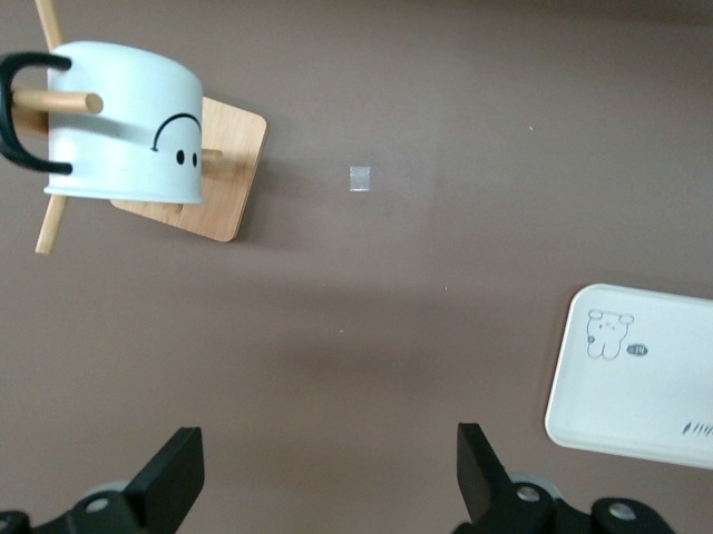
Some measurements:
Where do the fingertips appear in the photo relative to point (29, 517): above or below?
Above
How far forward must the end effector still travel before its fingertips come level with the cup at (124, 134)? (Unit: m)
Roughly 0.10 m
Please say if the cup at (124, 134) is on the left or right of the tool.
Left
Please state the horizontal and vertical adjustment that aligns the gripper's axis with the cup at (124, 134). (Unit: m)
Left: 0.13 m and up: 0.13 m
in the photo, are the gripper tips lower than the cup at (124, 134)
Yes
